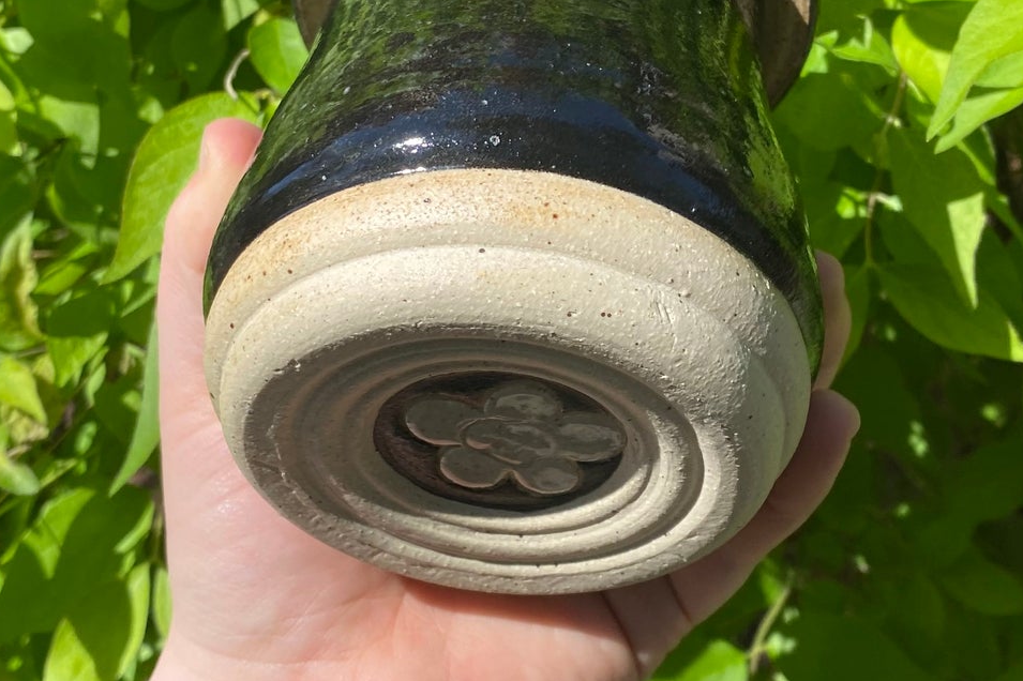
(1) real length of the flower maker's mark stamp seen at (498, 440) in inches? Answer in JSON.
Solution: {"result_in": 1.6}
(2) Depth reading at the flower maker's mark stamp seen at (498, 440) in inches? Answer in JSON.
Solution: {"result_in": 13.1}
